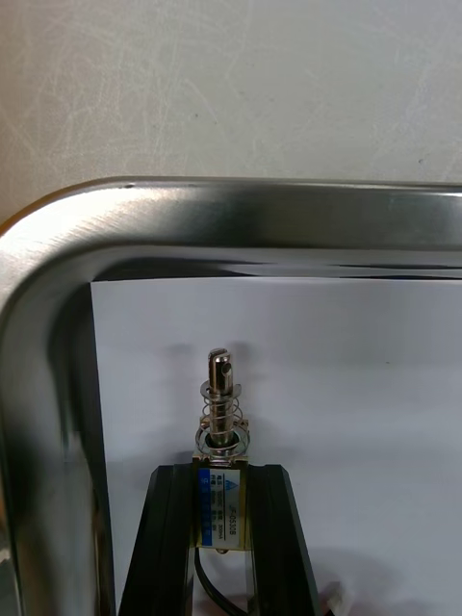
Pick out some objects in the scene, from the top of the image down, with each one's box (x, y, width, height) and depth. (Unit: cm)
- stainless steel tray: [0, 178, 462, 438]; 9.5 cm
- white paper sheet: [92, 278, 370, 338]; 10.8 cm

